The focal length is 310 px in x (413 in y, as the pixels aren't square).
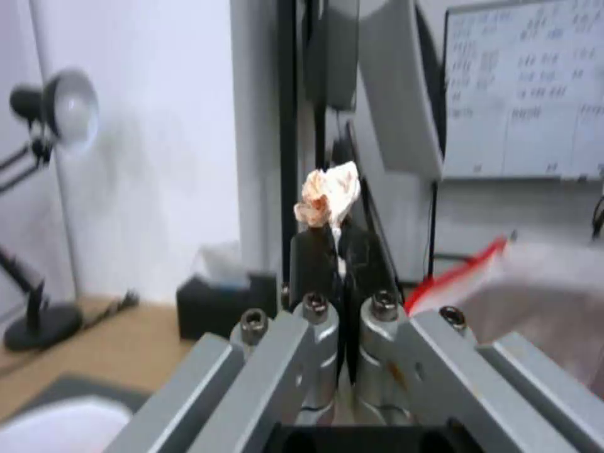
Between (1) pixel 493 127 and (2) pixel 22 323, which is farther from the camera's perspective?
(1) pixel 493 127

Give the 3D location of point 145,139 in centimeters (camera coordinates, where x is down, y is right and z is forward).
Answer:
(-16.2, -39.9, 78.0)

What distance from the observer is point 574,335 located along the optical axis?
277 millimetres

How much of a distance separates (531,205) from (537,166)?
308 millimetres

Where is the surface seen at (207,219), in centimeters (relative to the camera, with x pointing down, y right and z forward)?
(-1.1, -23.8, 77.9)

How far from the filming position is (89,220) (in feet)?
2.841

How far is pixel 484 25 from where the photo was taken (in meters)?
2.248

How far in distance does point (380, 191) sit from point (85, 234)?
234.9cm

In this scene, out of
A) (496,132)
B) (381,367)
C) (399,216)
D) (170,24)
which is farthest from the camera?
(399,216)

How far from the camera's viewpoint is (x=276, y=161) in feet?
3.153

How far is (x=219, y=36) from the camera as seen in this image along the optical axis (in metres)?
0.684

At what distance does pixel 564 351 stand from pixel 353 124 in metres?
2.596

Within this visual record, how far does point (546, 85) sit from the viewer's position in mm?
2231

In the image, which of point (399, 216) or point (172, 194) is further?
point (399, 216)

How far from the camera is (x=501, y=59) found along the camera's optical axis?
2.264 metres

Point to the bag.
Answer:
[460,277]

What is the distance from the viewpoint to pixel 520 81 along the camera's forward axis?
2.263 metres

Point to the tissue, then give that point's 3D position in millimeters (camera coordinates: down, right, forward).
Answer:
[329, 193], at (-10, 12, 134)

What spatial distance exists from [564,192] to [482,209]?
595 millimetres
